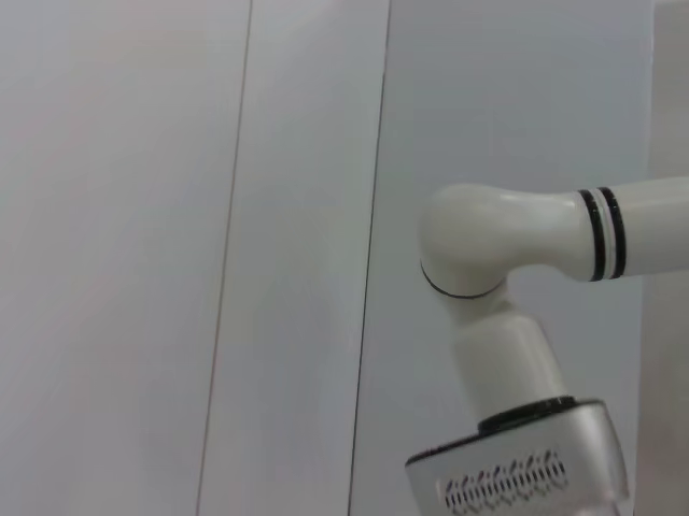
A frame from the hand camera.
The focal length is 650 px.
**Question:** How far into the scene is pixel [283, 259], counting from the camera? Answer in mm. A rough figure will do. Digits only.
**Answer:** 768

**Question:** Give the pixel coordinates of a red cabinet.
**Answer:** no red cabinet in this image

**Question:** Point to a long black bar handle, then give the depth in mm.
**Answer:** not in this picture

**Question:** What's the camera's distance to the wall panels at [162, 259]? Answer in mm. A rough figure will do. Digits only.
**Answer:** 586

